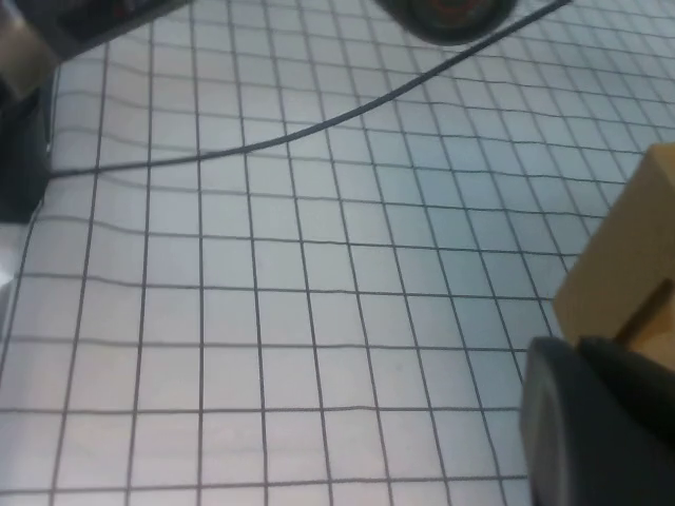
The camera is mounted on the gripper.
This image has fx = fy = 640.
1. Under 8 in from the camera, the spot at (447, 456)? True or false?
false
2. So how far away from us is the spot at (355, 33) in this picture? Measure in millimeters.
722 mm
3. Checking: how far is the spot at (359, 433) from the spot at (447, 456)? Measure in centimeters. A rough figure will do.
6 cm
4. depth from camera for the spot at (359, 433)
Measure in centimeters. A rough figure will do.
43 cm
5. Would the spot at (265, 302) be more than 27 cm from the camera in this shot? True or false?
true
